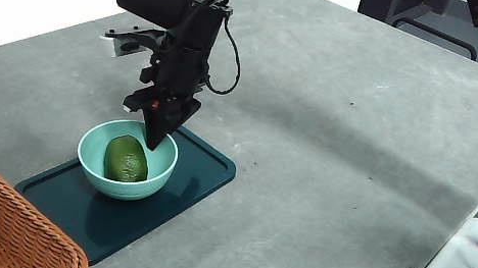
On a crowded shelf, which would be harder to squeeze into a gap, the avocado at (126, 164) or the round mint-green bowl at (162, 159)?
the round mint-green bowl

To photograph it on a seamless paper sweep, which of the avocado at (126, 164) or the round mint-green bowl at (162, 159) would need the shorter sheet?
the avocado

